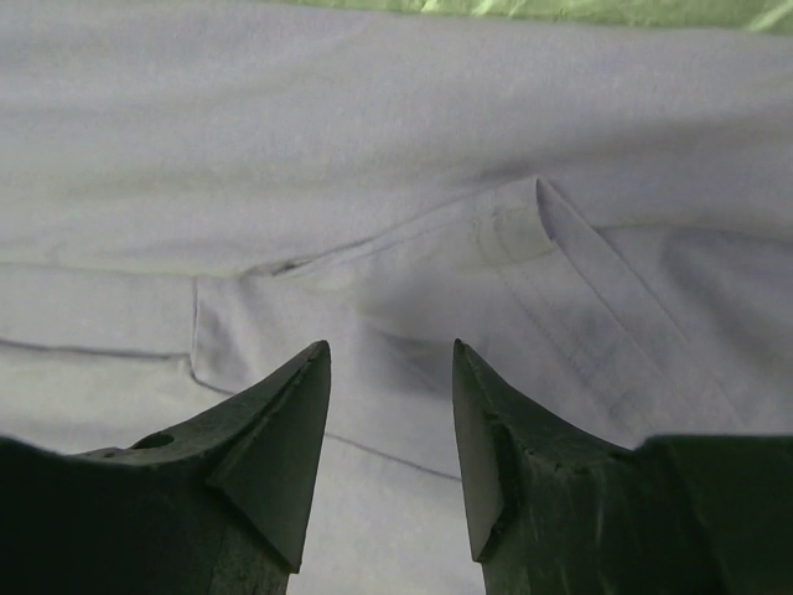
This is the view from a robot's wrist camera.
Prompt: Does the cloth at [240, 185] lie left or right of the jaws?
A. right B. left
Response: B.

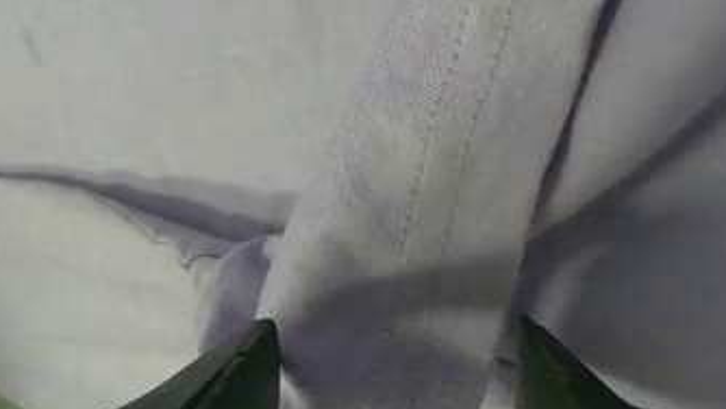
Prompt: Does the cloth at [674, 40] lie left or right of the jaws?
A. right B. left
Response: A.

